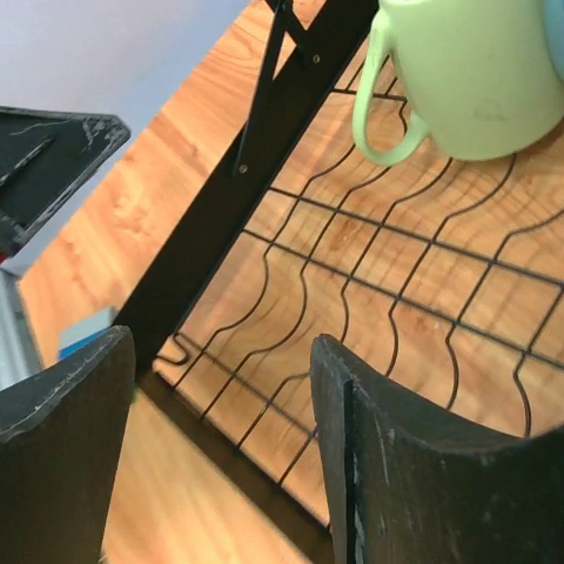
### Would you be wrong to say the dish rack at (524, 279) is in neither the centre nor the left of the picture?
no

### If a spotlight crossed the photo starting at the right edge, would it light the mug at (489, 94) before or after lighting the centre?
before

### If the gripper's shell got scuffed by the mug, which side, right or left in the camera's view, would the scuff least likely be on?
left

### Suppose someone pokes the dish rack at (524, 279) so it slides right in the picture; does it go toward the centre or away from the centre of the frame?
away from the centre

